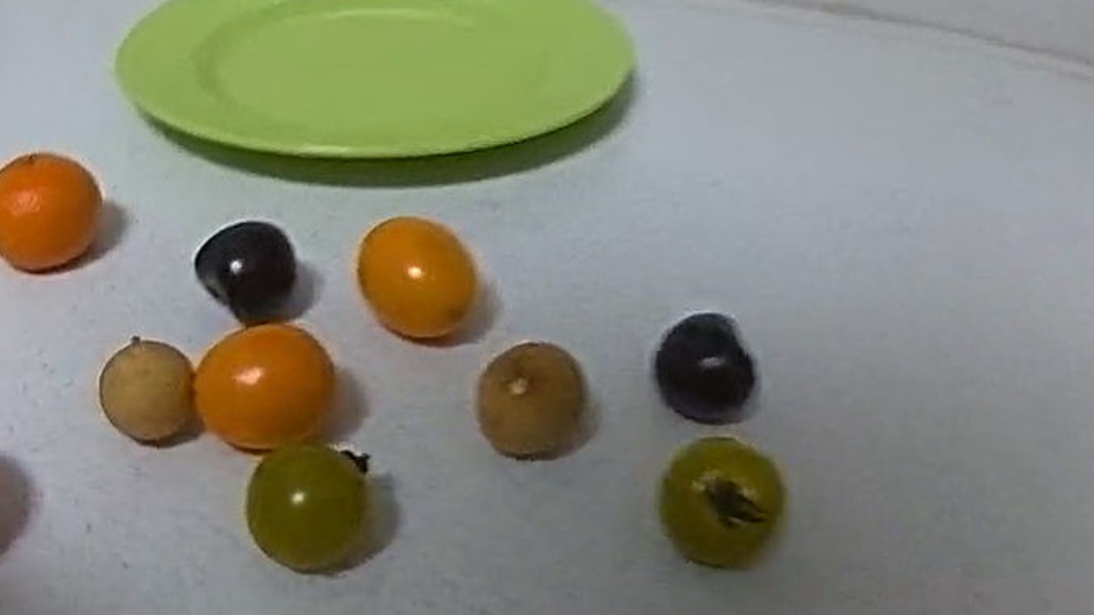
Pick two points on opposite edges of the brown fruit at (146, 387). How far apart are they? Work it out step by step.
True span ≈ 2.6 cm
Edges: (140, 340), (154, 445)
Span in pixels = √((154 - 140)² + (445 - 340)²) = 106 px
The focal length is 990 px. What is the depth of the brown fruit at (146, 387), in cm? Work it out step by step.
Distance from the camera = focal length × true span / span in pixels = 990 × 2.6 / 106 = 24.3 cm
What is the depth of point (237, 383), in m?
0.233
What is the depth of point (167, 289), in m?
0.300
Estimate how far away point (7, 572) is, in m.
0.215
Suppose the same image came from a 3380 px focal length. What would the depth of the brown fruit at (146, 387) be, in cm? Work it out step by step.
Distance from the camera = focal length × true span / span in pixels = 3380 × 2.6 / 106 = 82.9 cm
